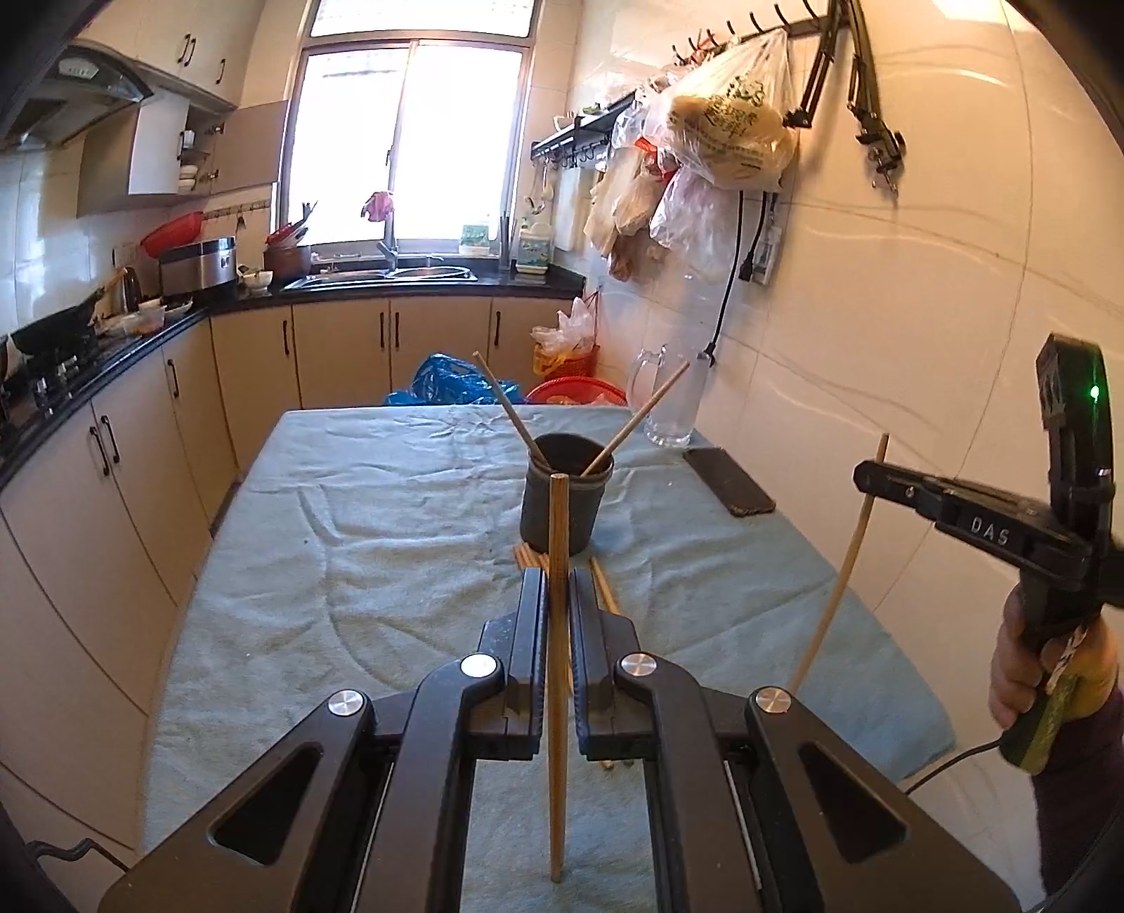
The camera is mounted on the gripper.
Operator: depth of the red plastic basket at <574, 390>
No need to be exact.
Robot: ~117 centimetres
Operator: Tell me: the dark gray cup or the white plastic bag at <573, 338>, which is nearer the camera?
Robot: the dark gray cup
